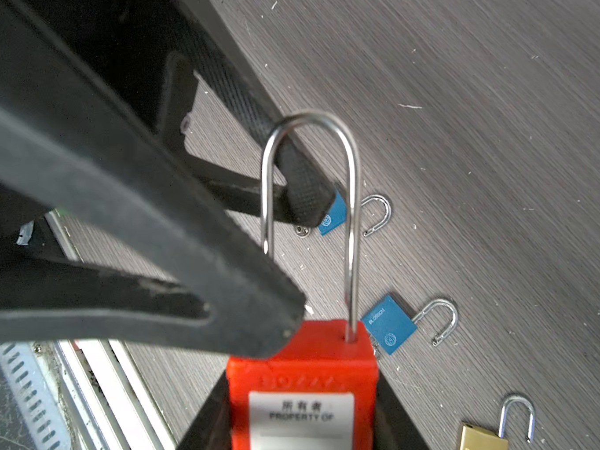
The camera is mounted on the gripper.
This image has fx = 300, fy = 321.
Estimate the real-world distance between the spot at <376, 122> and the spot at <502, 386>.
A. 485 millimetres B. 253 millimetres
B.

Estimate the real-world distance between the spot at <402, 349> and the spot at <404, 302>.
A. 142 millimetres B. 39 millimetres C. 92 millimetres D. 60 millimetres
B.

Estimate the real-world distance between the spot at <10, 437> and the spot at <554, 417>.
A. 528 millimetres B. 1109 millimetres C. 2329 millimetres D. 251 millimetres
A.

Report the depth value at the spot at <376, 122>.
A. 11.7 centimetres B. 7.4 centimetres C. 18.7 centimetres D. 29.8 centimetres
D.

